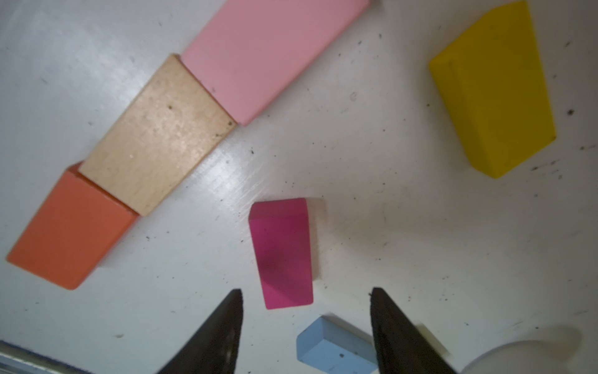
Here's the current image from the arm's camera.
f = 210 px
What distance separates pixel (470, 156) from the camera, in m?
I'd say 0.108 m.
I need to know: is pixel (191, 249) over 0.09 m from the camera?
Yep.
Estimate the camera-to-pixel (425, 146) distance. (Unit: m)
Looks like 0.109 m.
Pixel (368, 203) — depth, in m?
0.119 m or so.
